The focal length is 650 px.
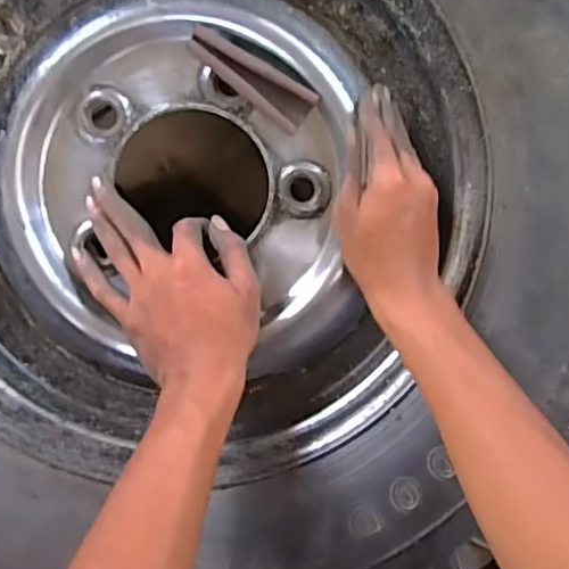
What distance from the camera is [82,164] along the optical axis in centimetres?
51.2

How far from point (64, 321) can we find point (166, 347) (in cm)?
8.9

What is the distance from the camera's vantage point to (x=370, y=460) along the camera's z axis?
18.92 inches

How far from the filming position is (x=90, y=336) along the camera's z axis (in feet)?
1.689

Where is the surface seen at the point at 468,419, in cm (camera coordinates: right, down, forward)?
(11.7, 8.4, 39.7)

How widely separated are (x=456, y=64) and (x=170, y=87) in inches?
8.47

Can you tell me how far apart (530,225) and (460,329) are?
0.103m

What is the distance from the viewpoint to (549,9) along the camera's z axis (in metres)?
0.422

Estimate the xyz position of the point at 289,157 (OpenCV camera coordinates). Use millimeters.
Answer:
(8, -99, 503)

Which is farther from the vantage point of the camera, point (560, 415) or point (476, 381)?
point (560, 415)

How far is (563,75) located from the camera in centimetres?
42.8

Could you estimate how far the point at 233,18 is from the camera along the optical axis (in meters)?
0.476

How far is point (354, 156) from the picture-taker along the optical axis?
458 mm

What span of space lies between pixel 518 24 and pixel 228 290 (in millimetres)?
277

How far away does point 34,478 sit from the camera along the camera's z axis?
1.609 ft

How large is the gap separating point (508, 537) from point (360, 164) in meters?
0.258

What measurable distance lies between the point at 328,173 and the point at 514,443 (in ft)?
0.800

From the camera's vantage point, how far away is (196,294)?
462 mm

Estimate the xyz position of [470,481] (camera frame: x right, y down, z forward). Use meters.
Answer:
(0.117, 0.122, 0.396)
